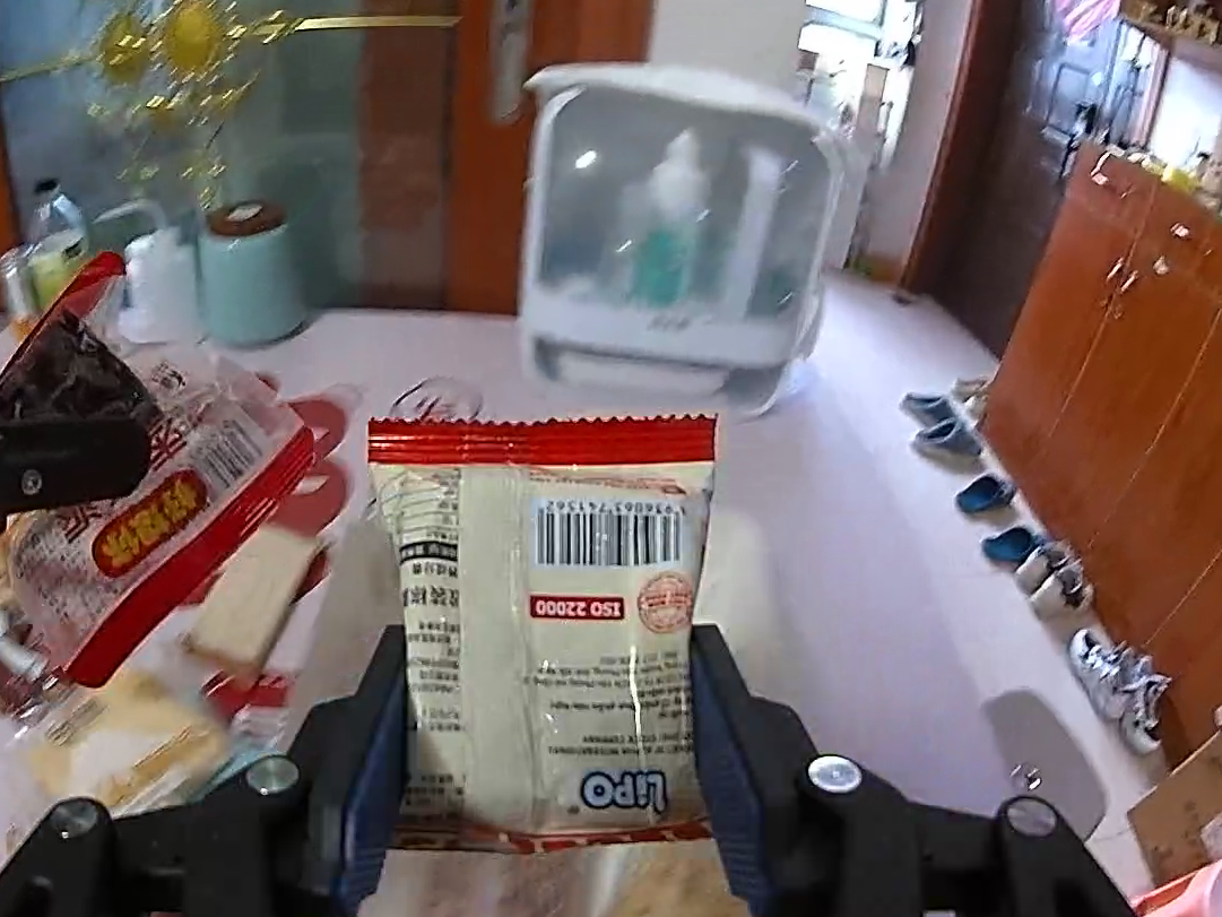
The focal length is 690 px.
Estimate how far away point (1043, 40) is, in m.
1.841
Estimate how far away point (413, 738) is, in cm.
10.1
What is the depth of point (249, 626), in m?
0.391
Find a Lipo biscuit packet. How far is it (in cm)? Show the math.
Pixel: (551, 548)
Opposite edges: (406, 636), (688, 633)
Size in pixels = sqrt((688 - 406)^2 + (636 - 633)^2) = 282 px
Actual size ≈ 4.5 cm
Depth = focal length * actual size / size in pixels = 690 * 4.5 / 282 = 11.0 cm
